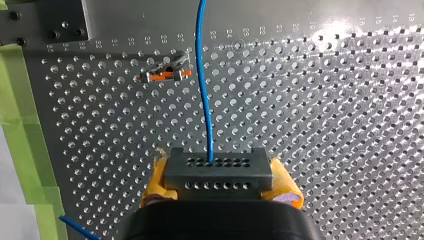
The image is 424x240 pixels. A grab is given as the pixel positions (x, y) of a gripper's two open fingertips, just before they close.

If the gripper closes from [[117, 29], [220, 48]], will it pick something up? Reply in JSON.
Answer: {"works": false, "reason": "misses"}

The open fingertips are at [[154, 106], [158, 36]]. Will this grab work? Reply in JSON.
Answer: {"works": true}

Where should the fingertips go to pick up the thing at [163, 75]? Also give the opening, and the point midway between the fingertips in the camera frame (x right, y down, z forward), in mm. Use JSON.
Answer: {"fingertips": [[167, 52], [169, 88]], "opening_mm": 29, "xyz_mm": [-37, -47, 247]}

